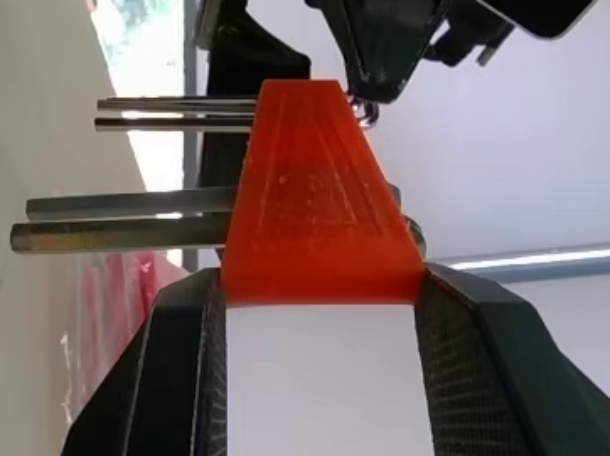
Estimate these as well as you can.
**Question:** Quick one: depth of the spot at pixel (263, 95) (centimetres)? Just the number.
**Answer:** 13.5

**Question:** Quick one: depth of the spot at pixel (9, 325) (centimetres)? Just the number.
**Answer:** 35.1

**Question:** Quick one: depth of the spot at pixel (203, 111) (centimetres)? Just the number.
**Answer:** 15.9

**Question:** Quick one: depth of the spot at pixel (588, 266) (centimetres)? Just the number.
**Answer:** 95.1

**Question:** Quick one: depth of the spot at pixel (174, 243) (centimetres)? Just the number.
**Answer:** 11.8

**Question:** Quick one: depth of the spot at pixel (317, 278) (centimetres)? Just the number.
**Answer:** 9.8

